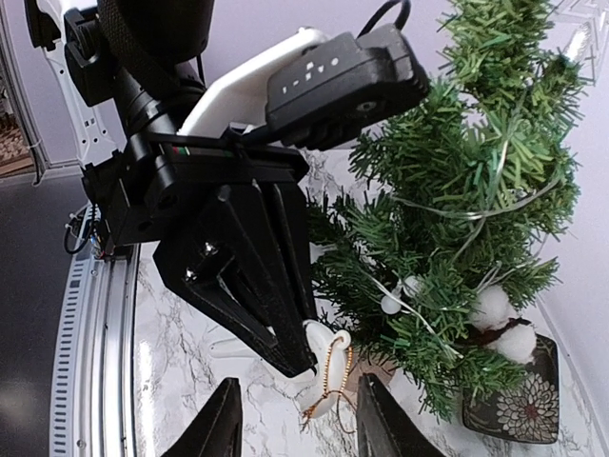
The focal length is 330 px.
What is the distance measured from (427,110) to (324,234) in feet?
0.406

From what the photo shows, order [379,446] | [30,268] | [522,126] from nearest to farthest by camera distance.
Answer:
[379,446] → [522,126] → [30,268]

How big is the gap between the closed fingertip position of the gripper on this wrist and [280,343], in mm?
35

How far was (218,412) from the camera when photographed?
0.071 metres

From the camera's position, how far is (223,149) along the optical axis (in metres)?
0.135

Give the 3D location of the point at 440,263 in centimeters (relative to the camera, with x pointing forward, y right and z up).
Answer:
(16.5, 7.7, -2.0)

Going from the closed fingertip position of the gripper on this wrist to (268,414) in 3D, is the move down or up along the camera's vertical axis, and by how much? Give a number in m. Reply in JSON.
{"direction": "down", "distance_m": 0.183}

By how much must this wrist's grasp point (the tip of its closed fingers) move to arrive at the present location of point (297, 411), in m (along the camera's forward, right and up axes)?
(0.275, 0.000, -0.182)

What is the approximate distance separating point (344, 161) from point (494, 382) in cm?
62.6

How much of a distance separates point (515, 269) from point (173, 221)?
229mm

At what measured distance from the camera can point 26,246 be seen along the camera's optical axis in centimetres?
48.1

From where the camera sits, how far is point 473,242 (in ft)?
0.528

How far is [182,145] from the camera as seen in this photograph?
120mm

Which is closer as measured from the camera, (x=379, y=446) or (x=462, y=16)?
(x=379, y=446)

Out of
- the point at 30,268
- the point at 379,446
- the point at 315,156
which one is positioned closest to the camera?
the point at 379,446

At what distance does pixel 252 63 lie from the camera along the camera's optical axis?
10.6cm

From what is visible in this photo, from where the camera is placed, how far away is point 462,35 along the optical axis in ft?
0.433

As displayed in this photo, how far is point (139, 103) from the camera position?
0.155 m

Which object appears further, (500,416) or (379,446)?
(500,416)

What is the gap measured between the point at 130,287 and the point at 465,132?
49.0cm

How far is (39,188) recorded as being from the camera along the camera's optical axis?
58.7 centimetres

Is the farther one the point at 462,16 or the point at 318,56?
the point at 462,16

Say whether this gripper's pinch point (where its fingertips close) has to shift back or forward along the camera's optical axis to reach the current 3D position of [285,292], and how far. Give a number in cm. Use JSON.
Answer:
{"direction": "forward", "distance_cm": 3.3}

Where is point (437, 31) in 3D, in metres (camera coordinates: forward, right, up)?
(0.640, 0.336, 0.462)

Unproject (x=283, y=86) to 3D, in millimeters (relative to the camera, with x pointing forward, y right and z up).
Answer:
(103, -4, 47)

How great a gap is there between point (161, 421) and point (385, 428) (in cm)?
38.4

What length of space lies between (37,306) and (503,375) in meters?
0.616
